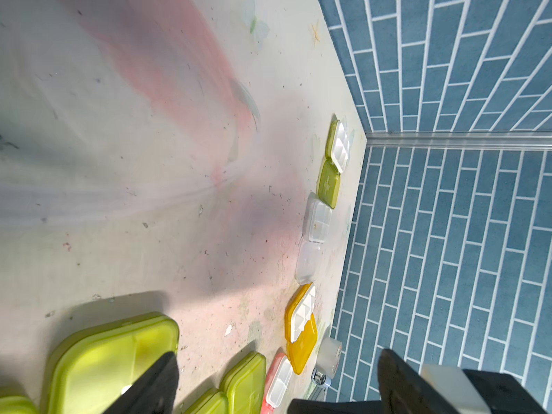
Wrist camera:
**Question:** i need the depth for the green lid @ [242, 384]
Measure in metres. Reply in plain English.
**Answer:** 0.265 metres.

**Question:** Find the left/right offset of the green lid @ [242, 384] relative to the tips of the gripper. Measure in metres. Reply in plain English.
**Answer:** 0.040 metres to the left or so.

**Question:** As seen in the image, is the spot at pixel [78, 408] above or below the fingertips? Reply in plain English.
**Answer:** In the image, the spot at pixel [78, 408] is below the fingertips.

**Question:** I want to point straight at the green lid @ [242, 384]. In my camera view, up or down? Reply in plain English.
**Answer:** Direction: down.

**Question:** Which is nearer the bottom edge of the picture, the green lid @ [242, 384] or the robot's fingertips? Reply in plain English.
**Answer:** The green lid @ [242, 384] is closer to the bottom edge than the robot's fingertips.

